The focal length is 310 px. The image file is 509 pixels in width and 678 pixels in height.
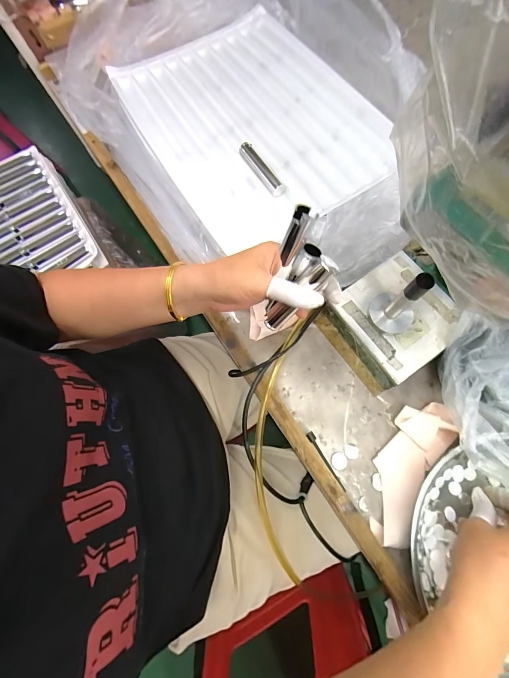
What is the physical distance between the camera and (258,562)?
17.01 inches

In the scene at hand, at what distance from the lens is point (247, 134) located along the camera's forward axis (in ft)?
1.430

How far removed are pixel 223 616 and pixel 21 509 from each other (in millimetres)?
357

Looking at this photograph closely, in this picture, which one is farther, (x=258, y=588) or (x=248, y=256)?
(x=258, y=588)

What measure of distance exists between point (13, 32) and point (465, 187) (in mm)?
803

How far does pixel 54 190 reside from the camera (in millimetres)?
562

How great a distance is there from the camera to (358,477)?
38.0 cm

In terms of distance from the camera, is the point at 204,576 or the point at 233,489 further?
the point at 233,489

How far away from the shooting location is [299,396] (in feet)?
1.323

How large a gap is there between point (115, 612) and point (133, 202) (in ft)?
1.490

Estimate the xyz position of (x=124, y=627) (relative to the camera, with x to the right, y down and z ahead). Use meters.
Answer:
(-0.079, 0.171, 0.222)

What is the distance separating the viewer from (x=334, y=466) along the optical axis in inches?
14.95

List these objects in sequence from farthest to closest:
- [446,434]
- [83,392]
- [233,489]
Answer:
[233,489], [446,434], [83,392]

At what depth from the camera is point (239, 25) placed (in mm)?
497

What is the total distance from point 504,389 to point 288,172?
37.4 centimetres

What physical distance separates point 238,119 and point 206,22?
22.9 cm

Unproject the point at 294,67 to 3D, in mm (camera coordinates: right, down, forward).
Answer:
(69, -462, 466)

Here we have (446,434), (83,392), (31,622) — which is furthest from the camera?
(446,434)

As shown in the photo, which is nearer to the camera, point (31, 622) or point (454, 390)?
point (31, 622)

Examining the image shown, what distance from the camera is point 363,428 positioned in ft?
1.278

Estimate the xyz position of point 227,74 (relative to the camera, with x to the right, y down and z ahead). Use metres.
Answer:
(-0.044, -0.445, 0.464)

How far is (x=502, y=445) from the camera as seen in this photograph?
1.106 feet

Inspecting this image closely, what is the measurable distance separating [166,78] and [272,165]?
261 millimetres
